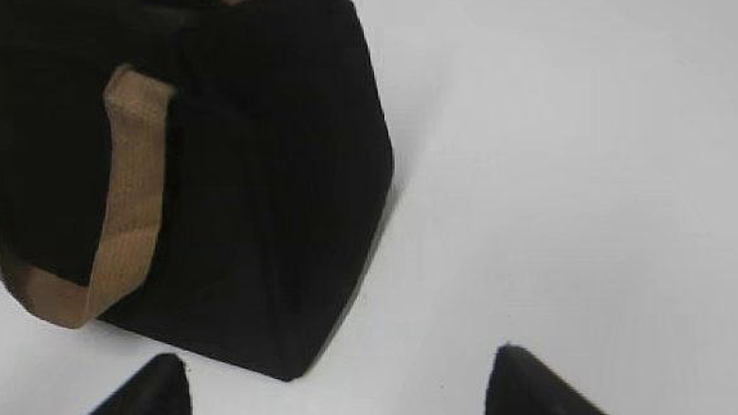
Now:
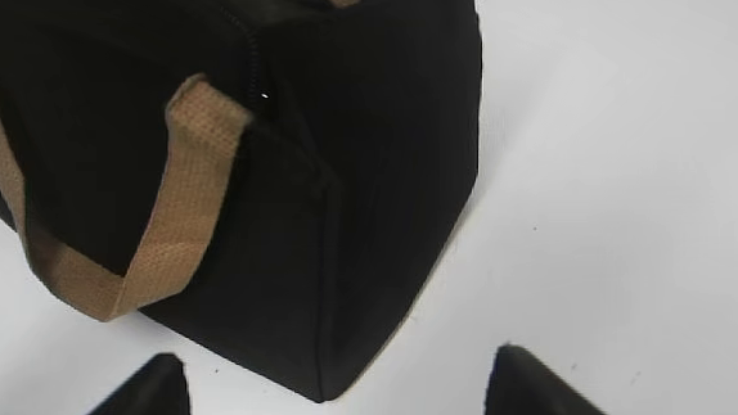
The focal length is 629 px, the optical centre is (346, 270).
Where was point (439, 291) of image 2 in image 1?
[382, 270]
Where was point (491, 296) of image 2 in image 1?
[429, 268]
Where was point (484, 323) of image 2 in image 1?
[426, 292]
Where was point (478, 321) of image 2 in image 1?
[421, 292]
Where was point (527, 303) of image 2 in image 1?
[462, 270]
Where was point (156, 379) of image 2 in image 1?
on the gripper
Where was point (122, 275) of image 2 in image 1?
[90, 278]
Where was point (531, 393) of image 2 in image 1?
on the gripper
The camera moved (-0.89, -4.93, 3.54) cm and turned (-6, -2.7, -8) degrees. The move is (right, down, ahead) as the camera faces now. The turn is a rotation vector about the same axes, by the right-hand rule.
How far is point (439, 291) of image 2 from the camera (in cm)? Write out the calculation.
Same point in image 1: (382, 270)
Lens distortion: small
Without the rotation = (382, 270) rotated by (6, 2.7, 8) degrees = (416, 211)
Parallax in y = 211 - 291 = -80 px
Pixels from centre = 211 - 270 = -59 px
Depth = (focal length · move down - pixels from centre · move ahead) / parallax = (629 · (-4.93) - (-59) · 3.54) / (-80) = (-3100.97 - (-208.86)) / (-80) = -2892.11 / (-80) = 36.2 cm
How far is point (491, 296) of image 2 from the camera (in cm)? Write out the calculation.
Same point in image 1: (429, 268)
Lens distortion: small
Without the rotation = (429, 268) rotated by (6, 2.7, 8) degrees = (464, 216)
Parallax in y = 216 - 296 = -80 px
Pixels from centre = 216 - 270 = -54 px
Depth = (focal length · move down - pixels from centre · move ahead) / parallax = (629 · (-4.93) - (-54) · 3.54) / (-80) = (-3100.97 - (-191.16)) / (-80) = -2909.81 / (-80) = 36.4 cm
